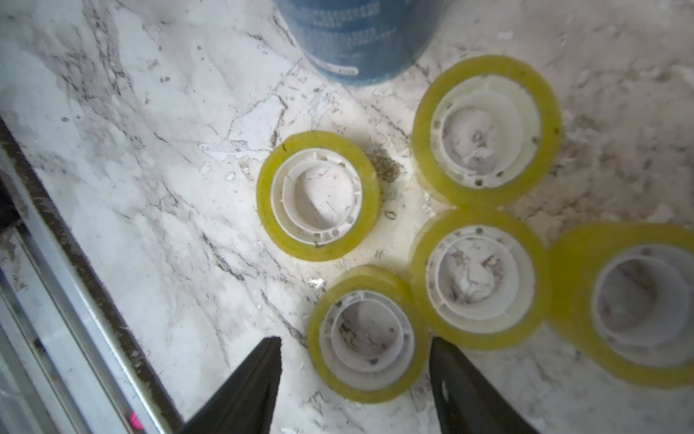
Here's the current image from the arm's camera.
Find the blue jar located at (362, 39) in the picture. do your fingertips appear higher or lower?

lower

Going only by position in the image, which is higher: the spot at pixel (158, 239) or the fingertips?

the spot at pixel (158, 239)

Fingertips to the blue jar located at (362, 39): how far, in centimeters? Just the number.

10.4

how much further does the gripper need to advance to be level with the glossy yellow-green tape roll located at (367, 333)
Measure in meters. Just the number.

0.012

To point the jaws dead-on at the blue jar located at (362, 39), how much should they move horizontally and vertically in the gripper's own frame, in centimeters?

0.4 right / 10.0 up

